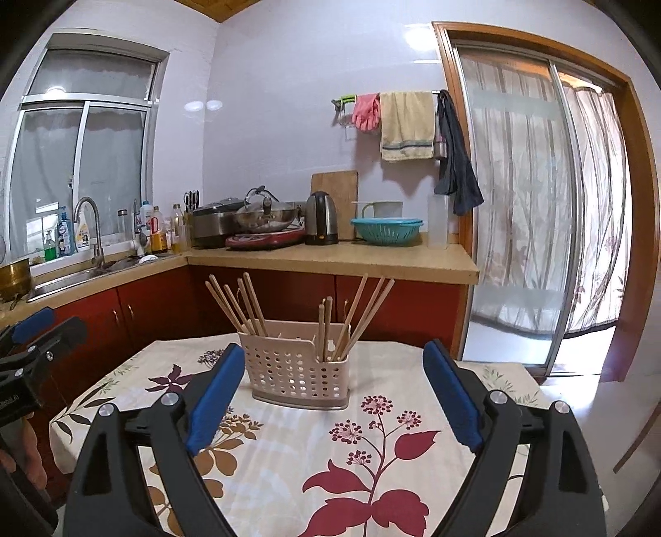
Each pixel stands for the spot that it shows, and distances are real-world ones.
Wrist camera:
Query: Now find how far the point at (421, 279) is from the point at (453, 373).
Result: 56.8 cm
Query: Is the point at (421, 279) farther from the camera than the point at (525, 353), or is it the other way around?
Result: the point at (525, 353)
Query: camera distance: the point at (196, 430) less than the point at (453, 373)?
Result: yes
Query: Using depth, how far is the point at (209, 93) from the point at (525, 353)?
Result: 290.4 cm
